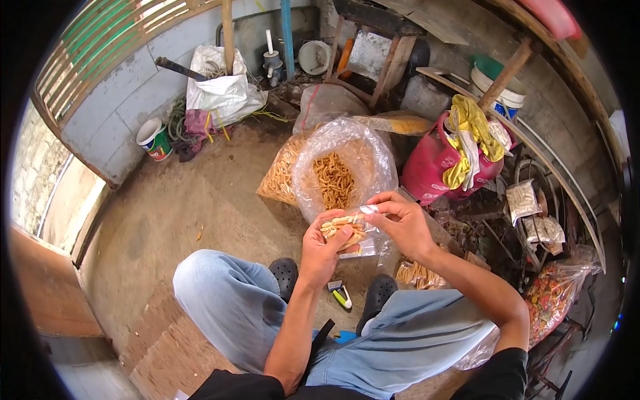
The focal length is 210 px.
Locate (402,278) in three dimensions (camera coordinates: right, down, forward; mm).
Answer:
(314, 278, 733)

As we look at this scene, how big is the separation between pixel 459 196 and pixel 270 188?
89.3 cm

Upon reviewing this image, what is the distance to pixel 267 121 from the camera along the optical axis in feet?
3.18

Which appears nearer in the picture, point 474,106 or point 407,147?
point 474,106

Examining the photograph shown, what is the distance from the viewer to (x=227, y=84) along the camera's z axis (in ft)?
2.30

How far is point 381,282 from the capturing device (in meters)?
0.68

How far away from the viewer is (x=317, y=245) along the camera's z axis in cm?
33.5

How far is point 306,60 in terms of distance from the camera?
44.63 inches

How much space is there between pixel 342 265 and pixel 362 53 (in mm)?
1130

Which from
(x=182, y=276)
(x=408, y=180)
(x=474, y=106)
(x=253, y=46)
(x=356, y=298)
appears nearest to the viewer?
(x=182, y=276)

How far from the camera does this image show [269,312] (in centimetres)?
35.9

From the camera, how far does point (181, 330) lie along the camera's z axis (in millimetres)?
585

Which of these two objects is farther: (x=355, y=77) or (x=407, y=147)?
(x=355, y=77)

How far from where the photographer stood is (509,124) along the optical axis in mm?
508

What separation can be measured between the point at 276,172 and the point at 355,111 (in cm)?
44.1

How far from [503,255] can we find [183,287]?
1403mm

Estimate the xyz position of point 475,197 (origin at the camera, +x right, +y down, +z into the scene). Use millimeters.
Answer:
(907, -65, 966)

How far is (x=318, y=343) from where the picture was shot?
0.43 metres

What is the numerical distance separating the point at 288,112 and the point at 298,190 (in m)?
0.61

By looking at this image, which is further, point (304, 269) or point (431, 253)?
point (304, 269)

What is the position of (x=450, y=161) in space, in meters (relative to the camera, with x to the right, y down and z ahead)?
(0.401, -0.147, 0.544)

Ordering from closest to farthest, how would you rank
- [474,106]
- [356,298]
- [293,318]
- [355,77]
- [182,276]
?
[182,276] < [293,318] < [474,106] < [356,298] < [355,77]

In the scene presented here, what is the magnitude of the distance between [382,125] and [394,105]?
56.4 centimetres
